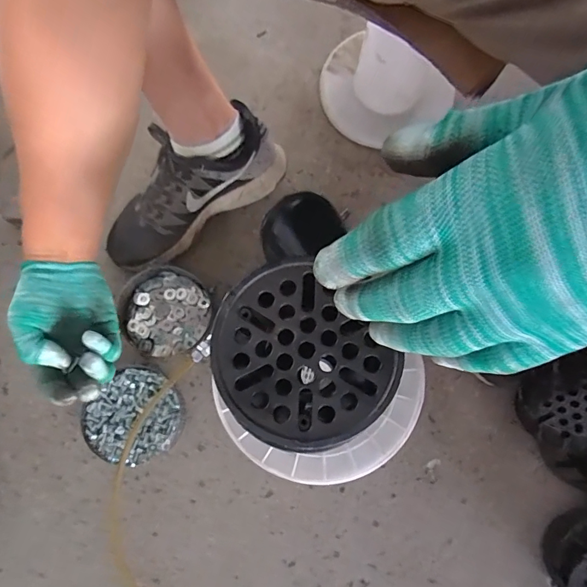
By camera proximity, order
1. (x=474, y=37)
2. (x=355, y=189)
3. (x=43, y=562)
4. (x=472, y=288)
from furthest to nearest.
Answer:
(x=355, y=189)
(x=43, y=562)
(x=474, y=37)
(x=472, y=288)

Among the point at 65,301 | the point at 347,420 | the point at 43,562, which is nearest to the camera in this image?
the point at 347,420

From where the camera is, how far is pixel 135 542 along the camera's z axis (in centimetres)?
51.1

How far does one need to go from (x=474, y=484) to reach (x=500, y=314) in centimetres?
50.1

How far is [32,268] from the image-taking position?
0.402 m

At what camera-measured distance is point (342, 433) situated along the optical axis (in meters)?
0.281

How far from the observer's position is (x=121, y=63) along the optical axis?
34.6 centimetres

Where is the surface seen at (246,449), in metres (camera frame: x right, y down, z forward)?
(-0.042, 0.142, 0.359)

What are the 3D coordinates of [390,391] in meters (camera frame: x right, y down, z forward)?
(0.067, 0.072, 0.291)

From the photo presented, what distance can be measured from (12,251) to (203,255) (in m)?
0.294

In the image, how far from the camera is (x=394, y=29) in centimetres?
49.8

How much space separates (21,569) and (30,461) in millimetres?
139

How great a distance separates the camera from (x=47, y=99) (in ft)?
1.105

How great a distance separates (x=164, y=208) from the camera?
0.597 m

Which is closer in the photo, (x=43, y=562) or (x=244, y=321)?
(x=244, y=321)

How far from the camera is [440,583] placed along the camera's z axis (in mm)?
506

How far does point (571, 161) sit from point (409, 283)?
0.064 metres

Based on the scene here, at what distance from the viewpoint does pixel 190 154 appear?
554mm

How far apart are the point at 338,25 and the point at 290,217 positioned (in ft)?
1.799

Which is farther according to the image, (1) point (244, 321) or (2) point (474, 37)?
(2) point (474, 37)

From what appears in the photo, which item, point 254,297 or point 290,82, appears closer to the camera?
point 254,297

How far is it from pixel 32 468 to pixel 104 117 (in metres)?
0.474

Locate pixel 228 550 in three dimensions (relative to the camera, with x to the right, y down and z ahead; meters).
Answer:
(-0.087, 0.345, 0.514)
